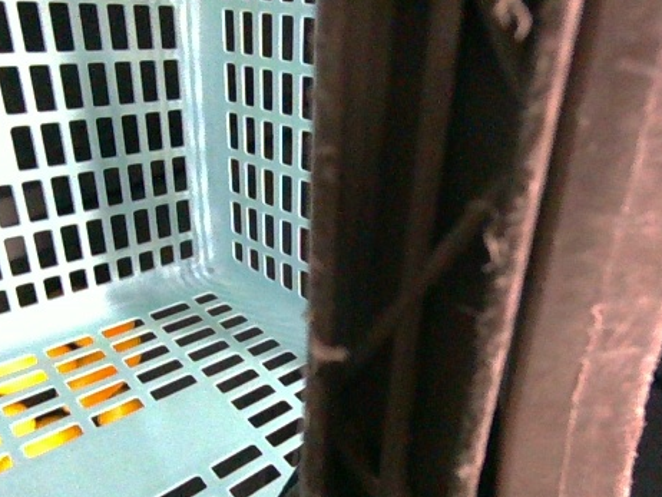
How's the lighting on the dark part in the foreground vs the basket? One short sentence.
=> The dark foreground part is dim and shadowy, while the basket is much brighter.
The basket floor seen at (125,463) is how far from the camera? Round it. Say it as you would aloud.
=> ten inches
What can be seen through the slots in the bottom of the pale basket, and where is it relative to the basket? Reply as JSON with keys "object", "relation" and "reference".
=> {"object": "orange and yellow item", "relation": "under", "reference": "pale basket"}
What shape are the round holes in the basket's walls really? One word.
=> Rectangular
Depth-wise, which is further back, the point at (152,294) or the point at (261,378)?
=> the point at (152,294)
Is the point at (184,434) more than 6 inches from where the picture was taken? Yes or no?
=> yes
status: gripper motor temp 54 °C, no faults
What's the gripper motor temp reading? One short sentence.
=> The gripper motor is at 54 °C.
